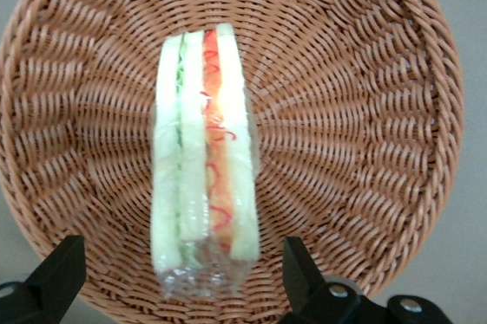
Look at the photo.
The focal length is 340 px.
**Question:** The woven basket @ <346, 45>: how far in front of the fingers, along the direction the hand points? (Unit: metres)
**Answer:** For the fingertips to be even with the woven basket @ <346, 45>, the arm must advance 0.092 m.

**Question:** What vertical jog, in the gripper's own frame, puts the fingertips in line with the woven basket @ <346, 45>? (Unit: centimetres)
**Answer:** For the arm to point straight at the woven basket @ <346, 45>, its up/down shift in the gripper's frame is 10.2 cm up.

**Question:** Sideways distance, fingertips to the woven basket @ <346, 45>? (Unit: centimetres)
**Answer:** The off-center distance of the woven basket @ <346, 45> from the gripper centerline is 10.9 cm to the right.

